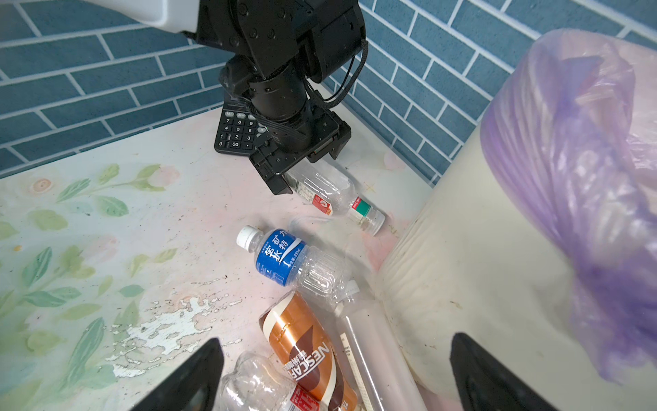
Q: When handing tools across in bottom-to-top image order, which of the calculator at column 236, row 134 or the blue-labelled bottle at column 281, row 258 passes over last?
A: the calculator
Q: Hand placement for shoving the blue-labelled bottle at column 281, row 258 away from the gripper: left or right side of it, from the camera's view?
A: right
Q: Moving the blue-labelled bottle at column 281, row 258 and the calculator at column 236, row 134 only sideways so that one eclipses the other as seen from the camera, which does the eclipsing, the blue-labelled bottle at column 281, row 258 or the calculator at column 236, row 134?
A: the blue-labelled bottle
